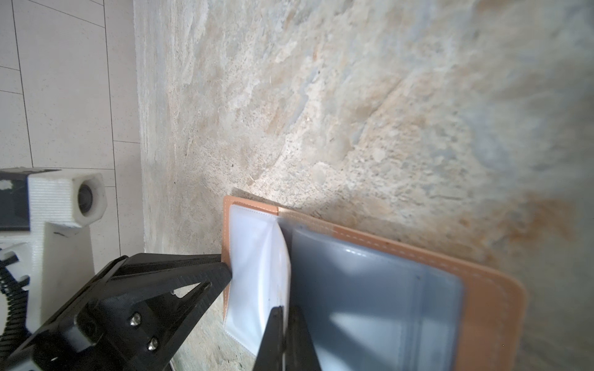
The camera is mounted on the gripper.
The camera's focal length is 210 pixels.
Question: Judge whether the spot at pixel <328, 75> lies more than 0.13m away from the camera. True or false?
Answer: false

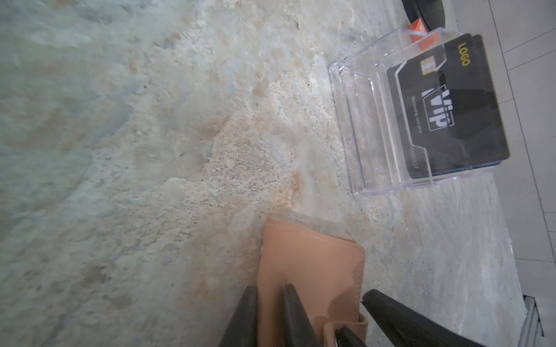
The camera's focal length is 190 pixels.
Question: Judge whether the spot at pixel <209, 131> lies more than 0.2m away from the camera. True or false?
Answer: false

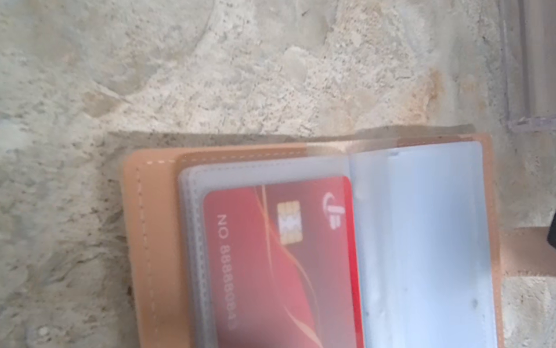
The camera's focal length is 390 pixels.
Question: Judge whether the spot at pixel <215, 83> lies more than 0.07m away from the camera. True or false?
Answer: true

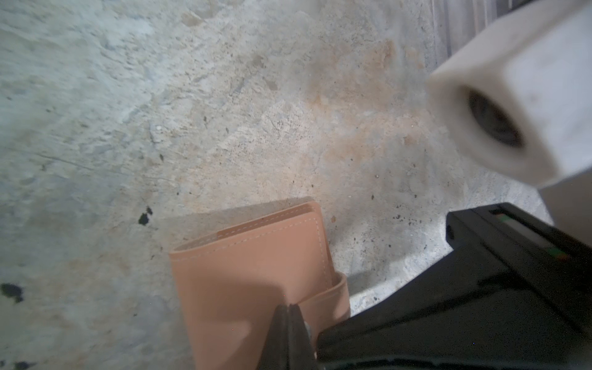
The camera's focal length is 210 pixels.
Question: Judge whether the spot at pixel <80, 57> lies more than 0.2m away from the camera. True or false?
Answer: false

